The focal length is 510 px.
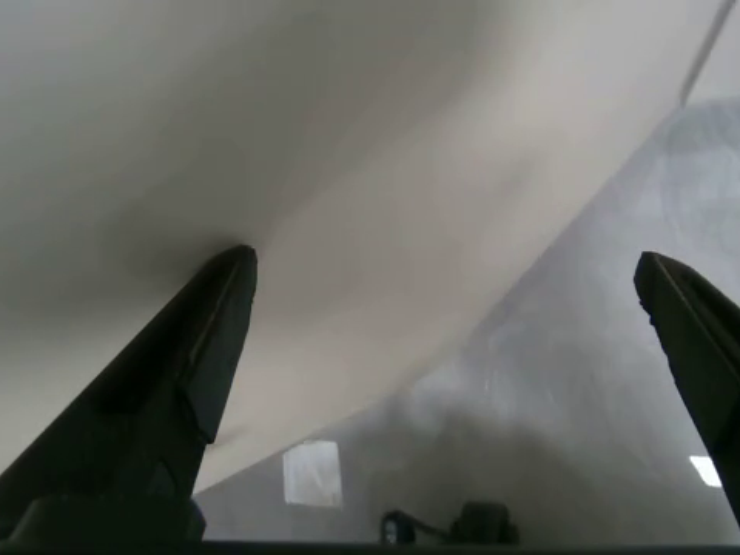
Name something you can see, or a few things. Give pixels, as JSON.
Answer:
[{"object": "door panel", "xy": [230, 139]}]

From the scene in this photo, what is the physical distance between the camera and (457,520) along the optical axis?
2.224 ft

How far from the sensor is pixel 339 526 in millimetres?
768

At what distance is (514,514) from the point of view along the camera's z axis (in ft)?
2.122

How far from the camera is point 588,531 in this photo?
23.87 inches

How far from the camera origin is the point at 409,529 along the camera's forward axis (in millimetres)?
691

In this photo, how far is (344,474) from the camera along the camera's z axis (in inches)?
30.00
